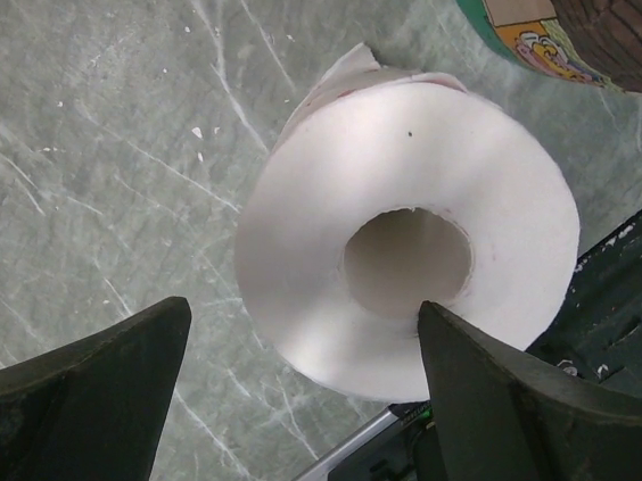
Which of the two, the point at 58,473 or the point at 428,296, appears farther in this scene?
the point at 428,296

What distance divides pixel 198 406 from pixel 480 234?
0.255m

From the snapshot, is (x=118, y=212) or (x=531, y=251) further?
(x=118, y=212)

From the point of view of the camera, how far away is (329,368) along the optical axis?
0.508ft

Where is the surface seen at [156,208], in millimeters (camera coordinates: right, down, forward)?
(-94, -18, 255)

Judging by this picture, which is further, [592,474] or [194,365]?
[194,365]

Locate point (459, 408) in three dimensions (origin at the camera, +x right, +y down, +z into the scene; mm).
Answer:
(36, 44, 115)

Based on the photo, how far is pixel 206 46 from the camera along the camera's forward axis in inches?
8.70

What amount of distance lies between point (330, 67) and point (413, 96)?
11.7 cm

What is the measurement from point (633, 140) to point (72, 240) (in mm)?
319

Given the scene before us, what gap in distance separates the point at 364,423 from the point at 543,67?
25.1 cm

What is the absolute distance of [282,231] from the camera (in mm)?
135

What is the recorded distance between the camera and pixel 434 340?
0.135 metres

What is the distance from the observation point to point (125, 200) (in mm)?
253

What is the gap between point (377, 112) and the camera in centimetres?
12.0

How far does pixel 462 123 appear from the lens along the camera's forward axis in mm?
121

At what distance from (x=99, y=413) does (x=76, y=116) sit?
0.188 meters

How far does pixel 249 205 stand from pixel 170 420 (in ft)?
0.820

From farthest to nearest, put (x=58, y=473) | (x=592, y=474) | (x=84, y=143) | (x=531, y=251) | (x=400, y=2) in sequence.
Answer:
(x=84, y=143)
(x=400, y=2)
(x=531, y=251)
(x=58, y=473)
(x=592, y=474)

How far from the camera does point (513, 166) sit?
12.5 centimetres

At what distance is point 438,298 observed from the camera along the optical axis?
0.148 meters

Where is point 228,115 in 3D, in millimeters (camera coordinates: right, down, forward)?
(-48, -65, 234)

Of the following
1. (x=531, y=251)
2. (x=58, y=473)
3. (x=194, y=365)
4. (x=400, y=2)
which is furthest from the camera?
(x=194, y=365)
